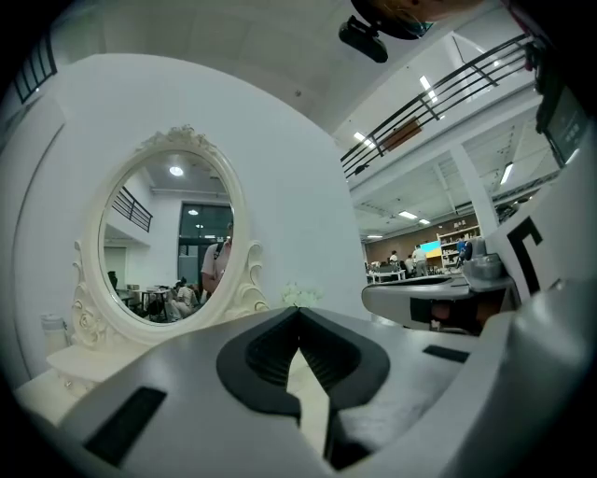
(1) What is the distance between the camera and the surface at <263, 278>?
Solution: Estimated at 0.430 m.
(2) How far apart, point to point, are the surface at <235, 258> and the surface at <263, 278>?
Solution: About 0.112 m.
(3) Where along the depth axis is the surface at <235, 258>, counting from the camera?
Solution: Somewhere near 0.378 m.
(4) How far does the surface at <377, 165> lie from the point of view of this shot?
Solution: It's roughly 2.357 m from the lens.
(5) what is distance of the surface at <410, 270> to the camera
Solution: 4.577 m, roughly.
